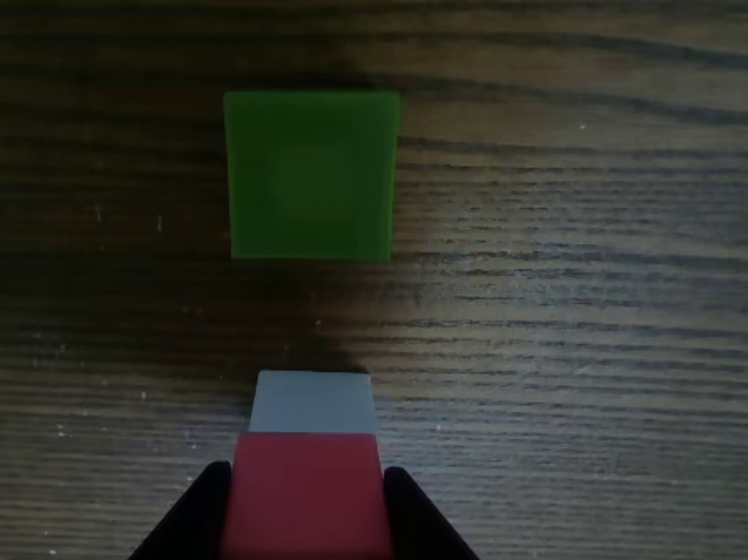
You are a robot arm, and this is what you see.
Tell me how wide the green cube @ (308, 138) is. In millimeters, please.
26mm
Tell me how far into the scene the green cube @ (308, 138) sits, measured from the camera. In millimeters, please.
82mm
